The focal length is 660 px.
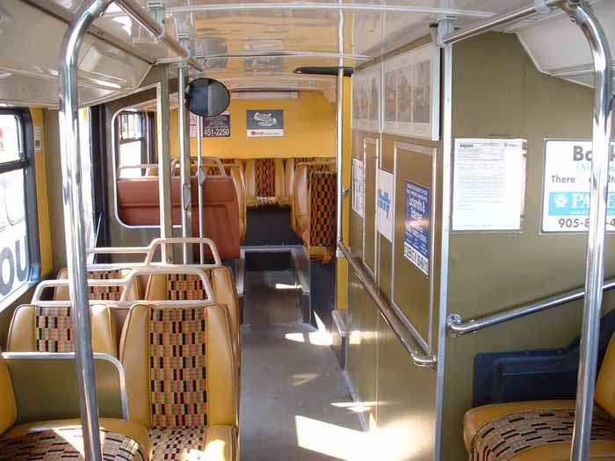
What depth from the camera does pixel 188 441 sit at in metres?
2.83

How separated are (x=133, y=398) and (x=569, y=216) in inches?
77.7

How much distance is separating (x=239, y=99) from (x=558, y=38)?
281 inches

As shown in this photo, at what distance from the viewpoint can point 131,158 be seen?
22.6 ft

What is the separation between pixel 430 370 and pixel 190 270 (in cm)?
130

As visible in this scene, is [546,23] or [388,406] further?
[388,406]

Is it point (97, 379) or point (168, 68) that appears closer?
point (97, 379)

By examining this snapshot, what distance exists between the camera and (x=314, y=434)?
4.00 m

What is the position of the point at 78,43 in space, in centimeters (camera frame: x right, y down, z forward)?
(-39, -32, 114)

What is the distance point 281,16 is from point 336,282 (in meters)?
3.04

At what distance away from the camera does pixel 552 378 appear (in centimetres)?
267

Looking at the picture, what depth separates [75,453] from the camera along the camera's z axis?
2.09 meters

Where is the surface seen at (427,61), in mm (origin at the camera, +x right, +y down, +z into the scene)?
(466, -659, 2564)

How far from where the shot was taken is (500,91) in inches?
95.4

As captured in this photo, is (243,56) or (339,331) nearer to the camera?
(243,56)

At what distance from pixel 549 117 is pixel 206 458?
1906 millimetres

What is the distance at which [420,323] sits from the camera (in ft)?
9.21

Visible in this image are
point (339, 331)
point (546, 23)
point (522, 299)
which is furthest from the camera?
point (339, 331)

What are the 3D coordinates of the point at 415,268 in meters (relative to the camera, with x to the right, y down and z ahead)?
(0.47, 0.16, 2.87)

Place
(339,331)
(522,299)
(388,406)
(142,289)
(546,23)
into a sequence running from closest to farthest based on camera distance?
(546,23) < (522,299) < (388,406) < (142,289) < (339,331)

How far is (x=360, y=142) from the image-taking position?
4184 mm

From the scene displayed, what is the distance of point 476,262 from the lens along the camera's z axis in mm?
2541

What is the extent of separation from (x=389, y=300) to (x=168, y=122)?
196cm
